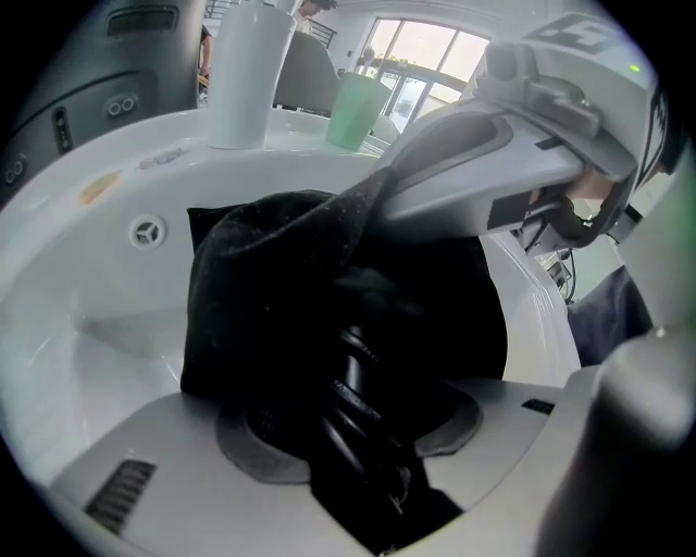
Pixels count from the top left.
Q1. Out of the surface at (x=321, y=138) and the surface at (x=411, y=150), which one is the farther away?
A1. the surface at (x=321, y=138)

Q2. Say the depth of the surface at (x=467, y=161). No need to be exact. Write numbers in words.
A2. five centimetres

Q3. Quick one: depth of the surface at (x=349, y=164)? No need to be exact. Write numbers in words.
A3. eighteen centimetres

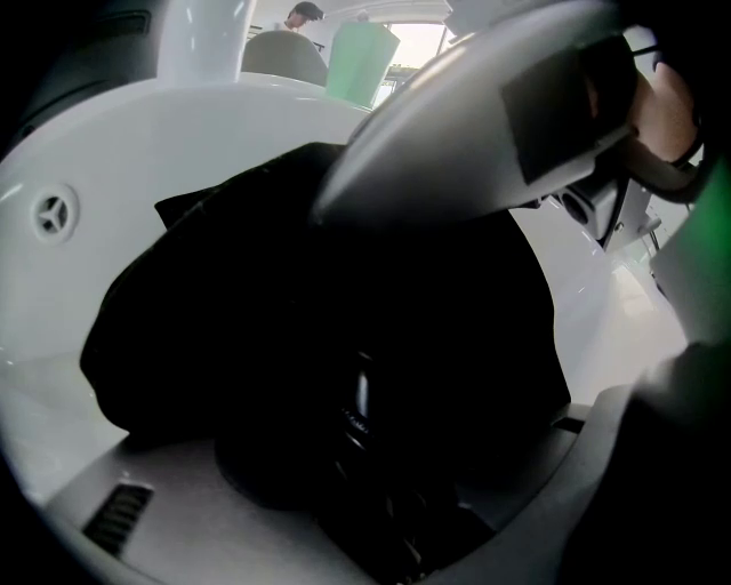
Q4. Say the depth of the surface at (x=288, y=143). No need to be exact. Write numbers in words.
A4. nine centimetres

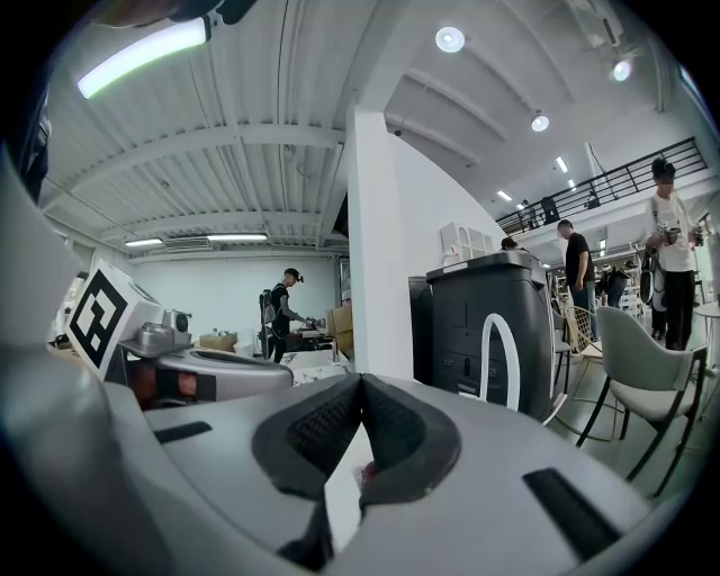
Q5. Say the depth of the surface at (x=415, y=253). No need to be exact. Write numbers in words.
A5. one hundred ninety centimetres

